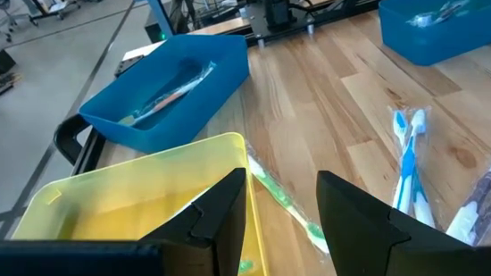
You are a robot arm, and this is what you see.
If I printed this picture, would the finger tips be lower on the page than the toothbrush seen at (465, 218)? No.
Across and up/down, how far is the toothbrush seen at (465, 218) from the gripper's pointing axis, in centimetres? The gripper should go 17.2 centimetres right and 9.5 centimetres down.
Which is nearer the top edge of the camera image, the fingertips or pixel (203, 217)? The fingertips are nearer the top of the camera image than pixel (203, 217).
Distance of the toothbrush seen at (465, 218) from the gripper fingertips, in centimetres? Looks like 22.7 centimetres.
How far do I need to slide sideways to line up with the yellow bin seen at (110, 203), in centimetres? Maybe 19.9 centimetres left.
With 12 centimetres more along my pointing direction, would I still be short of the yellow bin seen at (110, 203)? Yes
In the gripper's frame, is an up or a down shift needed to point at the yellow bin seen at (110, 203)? It's down in the gripper's frame.
